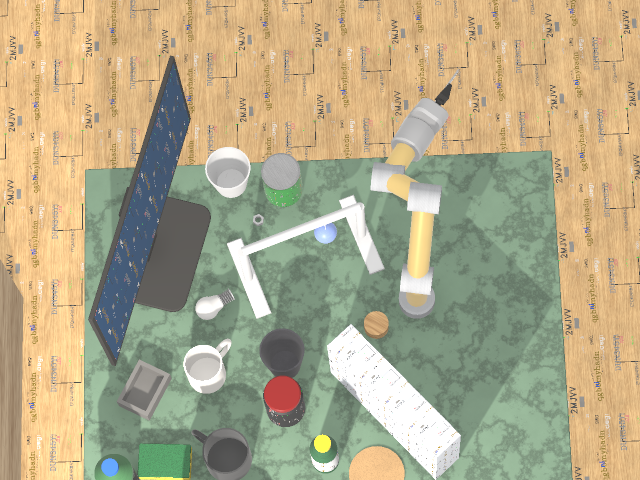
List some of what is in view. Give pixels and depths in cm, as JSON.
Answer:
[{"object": "cup", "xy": [228, 171], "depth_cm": 429.6}, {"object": "mug", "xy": [225, 453], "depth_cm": 412.5}]

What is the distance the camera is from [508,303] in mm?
4196

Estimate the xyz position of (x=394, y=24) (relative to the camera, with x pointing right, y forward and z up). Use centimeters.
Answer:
(18.0, 534.4, 52.0)

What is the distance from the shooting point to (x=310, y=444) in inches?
158.32

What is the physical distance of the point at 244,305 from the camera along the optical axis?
4216mm

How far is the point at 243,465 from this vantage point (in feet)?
13.266

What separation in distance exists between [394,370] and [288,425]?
0.898 feet

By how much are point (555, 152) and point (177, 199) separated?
4.165 feet

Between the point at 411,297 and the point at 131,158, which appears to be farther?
the point at 131,158

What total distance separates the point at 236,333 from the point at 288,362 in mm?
115

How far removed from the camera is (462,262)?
4225mm

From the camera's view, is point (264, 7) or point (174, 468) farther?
point (264, 7)

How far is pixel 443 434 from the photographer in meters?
3.923

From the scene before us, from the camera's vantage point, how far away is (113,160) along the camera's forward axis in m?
5.267

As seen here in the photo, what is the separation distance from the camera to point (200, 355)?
4.161 m

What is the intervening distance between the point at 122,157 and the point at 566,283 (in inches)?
42.98

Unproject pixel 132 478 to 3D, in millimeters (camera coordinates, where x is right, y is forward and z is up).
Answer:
(-340, 4012, -432)
